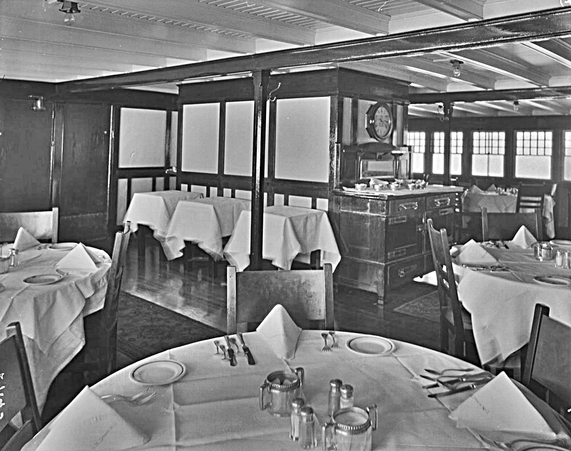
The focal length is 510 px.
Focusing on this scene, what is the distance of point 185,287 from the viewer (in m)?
4.65

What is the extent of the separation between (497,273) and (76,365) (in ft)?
7.52

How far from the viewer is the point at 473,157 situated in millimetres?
9969

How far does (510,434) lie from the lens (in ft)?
3.63

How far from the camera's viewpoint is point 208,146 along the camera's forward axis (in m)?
6.20

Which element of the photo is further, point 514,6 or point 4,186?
point 4,186

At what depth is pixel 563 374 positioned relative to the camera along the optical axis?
1372 mm

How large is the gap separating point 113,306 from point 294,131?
3366mm

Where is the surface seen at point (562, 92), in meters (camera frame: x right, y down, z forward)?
(3.01, -1.45, 5.54)

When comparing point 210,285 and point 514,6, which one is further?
point 210,285

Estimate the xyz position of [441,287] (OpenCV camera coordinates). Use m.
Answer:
(0.88, 0.35, 2.88)

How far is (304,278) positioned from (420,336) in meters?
1.88

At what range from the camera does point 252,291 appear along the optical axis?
1963mm

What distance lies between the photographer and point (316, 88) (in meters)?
5.27

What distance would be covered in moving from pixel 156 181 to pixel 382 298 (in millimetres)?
2952

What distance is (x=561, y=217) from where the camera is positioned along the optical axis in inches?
307

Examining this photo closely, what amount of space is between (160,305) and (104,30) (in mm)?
2076

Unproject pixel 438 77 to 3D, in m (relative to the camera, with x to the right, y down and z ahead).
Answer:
(1.79, -1.73, 5.96)

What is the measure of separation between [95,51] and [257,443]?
11.5 feet

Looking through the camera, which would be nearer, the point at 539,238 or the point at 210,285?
the point at 539,238

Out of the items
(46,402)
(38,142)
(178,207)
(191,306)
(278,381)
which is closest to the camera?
(278,381)

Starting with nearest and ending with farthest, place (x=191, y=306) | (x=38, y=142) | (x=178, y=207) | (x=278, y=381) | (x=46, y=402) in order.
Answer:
1. (x=278, y=381)
2. (x=46, y=402)
3. (x=38, y=142)
4. (x=191, y=306)
5. (x=178, y=207)

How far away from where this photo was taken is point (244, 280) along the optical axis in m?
1.95
